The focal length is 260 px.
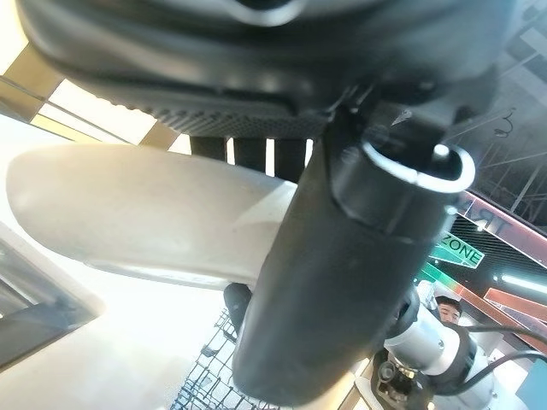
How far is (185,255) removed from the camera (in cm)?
7.8

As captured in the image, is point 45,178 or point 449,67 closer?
point 449,67

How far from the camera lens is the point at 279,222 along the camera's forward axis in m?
0.077

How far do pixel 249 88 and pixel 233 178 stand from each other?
0.031 metres

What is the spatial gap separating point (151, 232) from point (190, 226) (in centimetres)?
1.1

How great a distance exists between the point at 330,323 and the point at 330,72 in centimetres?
5.5

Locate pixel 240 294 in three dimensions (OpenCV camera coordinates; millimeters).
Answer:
(-20, 35, 115)

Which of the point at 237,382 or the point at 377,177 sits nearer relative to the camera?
the point at 377,177

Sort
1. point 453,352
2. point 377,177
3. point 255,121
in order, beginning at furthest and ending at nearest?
point 453,352, point 255,121, point 377,177

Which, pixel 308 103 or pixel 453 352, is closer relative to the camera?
pixel 308 103

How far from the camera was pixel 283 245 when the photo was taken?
63 mm

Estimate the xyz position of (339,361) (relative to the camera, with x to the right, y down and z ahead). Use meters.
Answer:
(0.015, 0.039, 0.070)

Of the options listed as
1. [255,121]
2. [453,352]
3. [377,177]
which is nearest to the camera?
[377,177]

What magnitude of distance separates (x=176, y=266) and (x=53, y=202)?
39 mm

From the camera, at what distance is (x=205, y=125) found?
0.245 ft

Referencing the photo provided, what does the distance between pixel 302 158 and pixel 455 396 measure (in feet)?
0.840

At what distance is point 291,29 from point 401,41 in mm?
19

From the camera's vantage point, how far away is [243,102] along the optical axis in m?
0.058

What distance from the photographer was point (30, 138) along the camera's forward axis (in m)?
0.518

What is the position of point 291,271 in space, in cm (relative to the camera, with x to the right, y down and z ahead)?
(0.2, 1.3, 6.1)

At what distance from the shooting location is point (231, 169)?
0.081 m

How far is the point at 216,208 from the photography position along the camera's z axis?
77 mm

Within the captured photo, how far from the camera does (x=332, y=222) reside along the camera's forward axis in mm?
53
